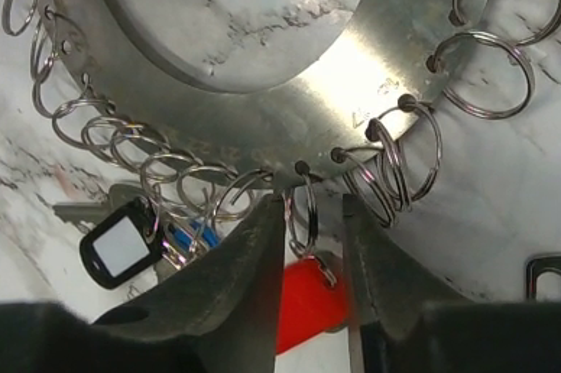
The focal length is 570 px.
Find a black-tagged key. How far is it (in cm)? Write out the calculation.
Location: (120, 249)
Opposite edges: (105, 218), (139, 272)
Span in the image = √((139 − 105)² + (272 − 218)²) = 64 px
Actual span ≈ 2.2 cm
Distance from the camera = focal length × actual span ÷ span in the image = 570 × 2.2 ÷ 64 = 19.6 cm
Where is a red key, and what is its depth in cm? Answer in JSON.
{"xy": [313, 307], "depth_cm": 16.0}
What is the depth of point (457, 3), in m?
0.121
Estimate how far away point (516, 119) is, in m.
0.127
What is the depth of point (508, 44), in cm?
12.2
